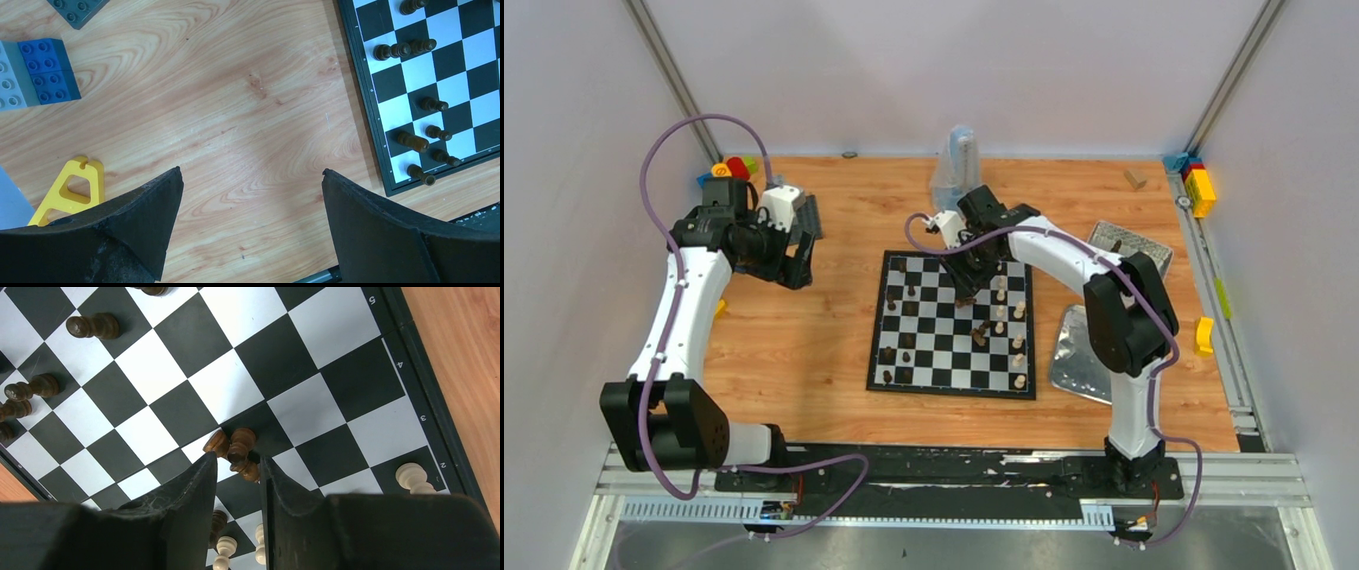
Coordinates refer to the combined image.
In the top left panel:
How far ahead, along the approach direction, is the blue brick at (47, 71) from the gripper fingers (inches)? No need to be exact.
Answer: 6 in
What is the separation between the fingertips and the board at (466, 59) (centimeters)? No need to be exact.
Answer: 30 cm
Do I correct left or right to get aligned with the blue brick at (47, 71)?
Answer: Left
